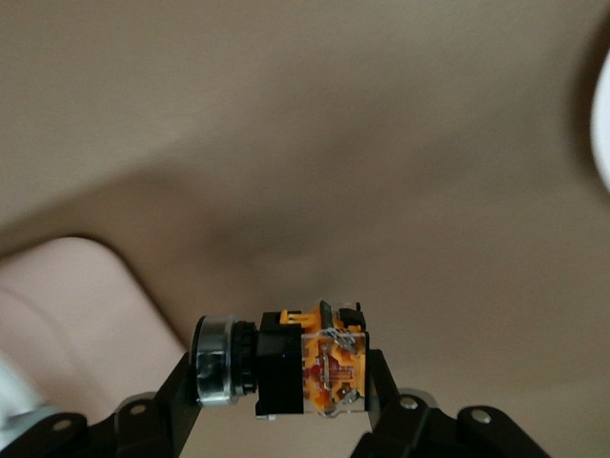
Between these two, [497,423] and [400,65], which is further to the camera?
[400,65]

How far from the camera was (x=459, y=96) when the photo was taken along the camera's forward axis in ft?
0.741

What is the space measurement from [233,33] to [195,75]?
1.51 inches

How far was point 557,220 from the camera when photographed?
24.9 cm

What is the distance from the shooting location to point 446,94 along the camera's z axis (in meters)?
0.227

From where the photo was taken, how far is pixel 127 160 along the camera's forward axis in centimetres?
28.9

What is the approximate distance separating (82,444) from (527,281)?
0.938 feet

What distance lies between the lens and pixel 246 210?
0.952 ft

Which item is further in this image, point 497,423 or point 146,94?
point 146,94

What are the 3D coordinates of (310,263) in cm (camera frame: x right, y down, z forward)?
(0.3, 2.7, 30.2)

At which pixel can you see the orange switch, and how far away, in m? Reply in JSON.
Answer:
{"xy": [310, 366], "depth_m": 0.136}

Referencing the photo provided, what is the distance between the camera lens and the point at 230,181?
0.282 m

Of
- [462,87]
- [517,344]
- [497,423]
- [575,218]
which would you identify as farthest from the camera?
[517,344]

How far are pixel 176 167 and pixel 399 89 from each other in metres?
0.172

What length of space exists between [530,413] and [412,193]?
24.5cm

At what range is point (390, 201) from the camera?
0.871ft

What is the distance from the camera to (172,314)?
357 millimetres

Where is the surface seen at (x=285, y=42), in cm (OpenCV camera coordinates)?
(-1.4, -11.8, 23.0)
